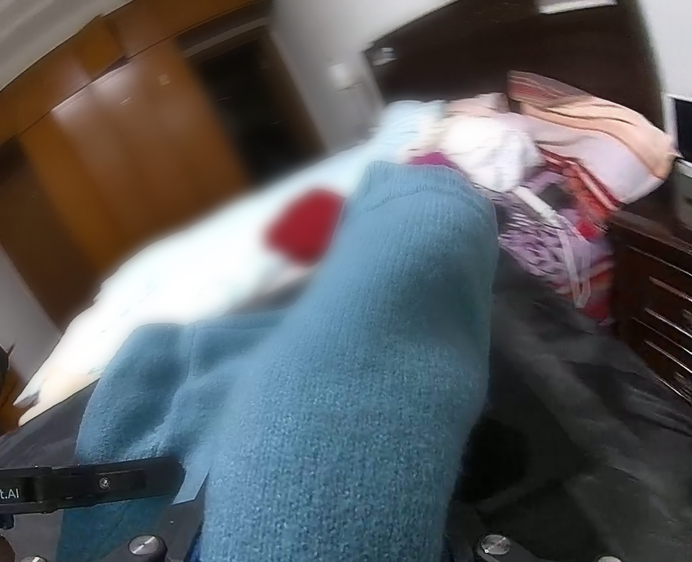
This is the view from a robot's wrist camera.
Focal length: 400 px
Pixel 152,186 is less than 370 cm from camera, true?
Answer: Yes
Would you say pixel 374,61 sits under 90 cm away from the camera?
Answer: No
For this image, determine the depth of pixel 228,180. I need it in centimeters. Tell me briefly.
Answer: Depth: 314 cm.
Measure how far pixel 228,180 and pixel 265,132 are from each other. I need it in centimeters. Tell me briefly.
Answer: Straight line: 129 cm.
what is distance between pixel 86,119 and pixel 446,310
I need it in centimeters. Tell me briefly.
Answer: About 347 cm apart.
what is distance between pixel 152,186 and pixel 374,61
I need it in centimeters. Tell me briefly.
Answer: I'd say 194 cm.
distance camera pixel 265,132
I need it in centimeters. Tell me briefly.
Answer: I'd say 414 cm.
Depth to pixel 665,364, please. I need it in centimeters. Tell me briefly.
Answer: I'd estimate 72 cm.
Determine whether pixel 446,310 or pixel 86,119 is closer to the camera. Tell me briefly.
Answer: pixel 446,310
